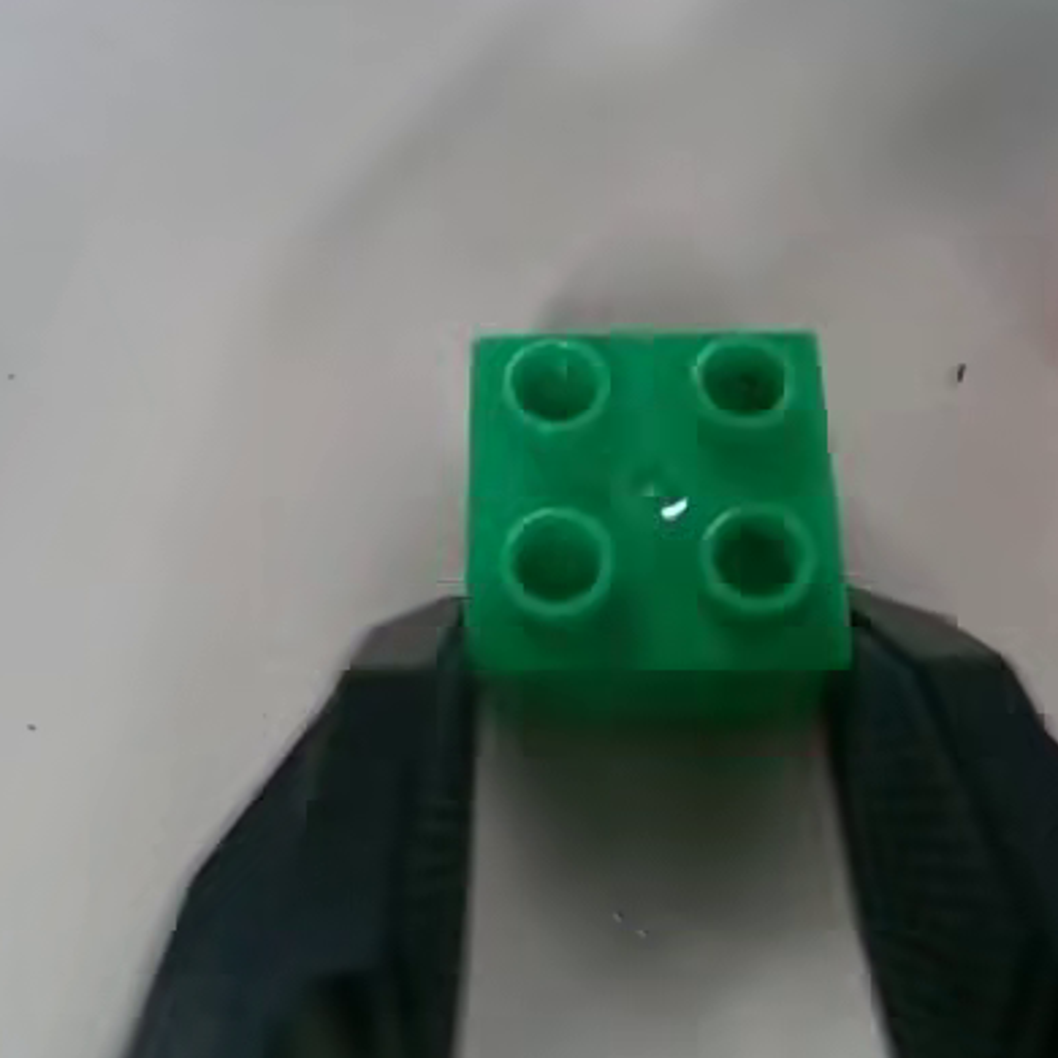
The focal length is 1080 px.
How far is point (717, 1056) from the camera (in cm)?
8.9
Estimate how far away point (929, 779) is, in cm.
7.0
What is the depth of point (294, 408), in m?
0.122
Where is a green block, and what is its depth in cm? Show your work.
Location: (657, 503)
Edges: (657, 332), (657, 712)
Apparent size = 712 - 332 = 380 px
Physical size: about 3.2 cm
Distance from the camera = focal length * physical size / apparent size = 1080 * 3.2 / 380 = 9.1 cm
